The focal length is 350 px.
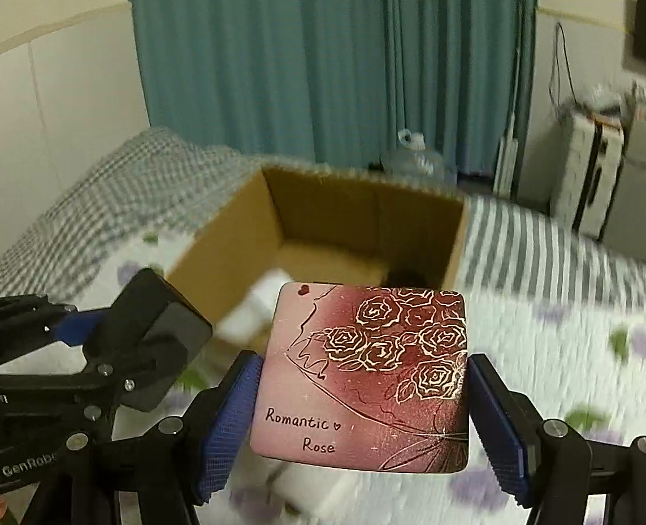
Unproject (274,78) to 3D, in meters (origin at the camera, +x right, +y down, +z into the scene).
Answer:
(-0.218, -0.753, 1.288)

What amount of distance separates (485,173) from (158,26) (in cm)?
193.3

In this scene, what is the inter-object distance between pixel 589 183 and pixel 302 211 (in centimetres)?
149.0

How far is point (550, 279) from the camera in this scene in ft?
1.068

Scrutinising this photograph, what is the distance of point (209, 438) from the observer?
7.0cm

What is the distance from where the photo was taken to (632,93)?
1.008 metres

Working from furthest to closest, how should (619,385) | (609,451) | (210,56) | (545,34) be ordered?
1. (545,34)
2. (210,56)
3. (619,385)
4. (609,451)

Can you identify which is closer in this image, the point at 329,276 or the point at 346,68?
the point at 329,276

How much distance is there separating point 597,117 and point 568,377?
144.4 cm

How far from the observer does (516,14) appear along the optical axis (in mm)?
1331

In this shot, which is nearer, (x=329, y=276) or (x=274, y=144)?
(x=329, y=276)

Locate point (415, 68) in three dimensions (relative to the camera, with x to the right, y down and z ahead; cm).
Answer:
(53.5, -119.2, 184.1)

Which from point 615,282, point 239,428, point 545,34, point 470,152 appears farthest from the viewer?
point 470,152

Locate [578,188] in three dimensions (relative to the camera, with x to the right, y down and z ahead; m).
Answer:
(1.150, -0.343, 1.249)

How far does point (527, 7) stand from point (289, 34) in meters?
1.262

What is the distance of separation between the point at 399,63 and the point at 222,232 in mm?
2004

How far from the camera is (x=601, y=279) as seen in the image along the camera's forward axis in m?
0.313

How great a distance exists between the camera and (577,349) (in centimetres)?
25.6

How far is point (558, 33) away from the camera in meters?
1.197

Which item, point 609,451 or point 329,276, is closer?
point 609,451

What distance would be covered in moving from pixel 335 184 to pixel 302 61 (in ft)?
4.331

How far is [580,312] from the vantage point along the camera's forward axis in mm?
284

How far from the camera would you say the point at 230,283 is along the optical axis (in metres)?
0.352
